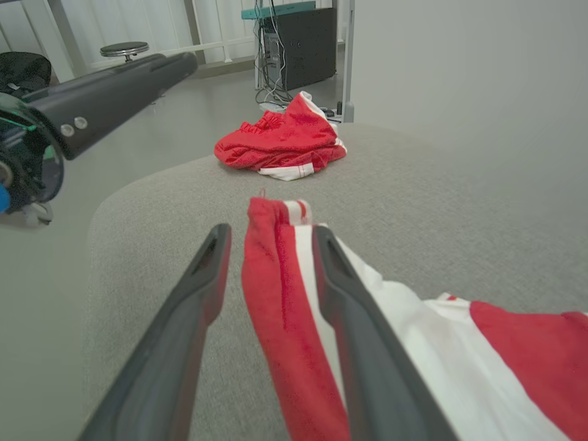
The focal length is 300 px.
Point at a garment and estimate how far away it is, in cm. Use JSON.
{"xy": [285, 146], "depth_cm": 37.5}
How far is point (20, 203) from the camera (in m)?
0.124
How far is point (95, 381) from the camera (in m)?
0.191
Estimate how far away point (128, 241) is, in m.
0.297
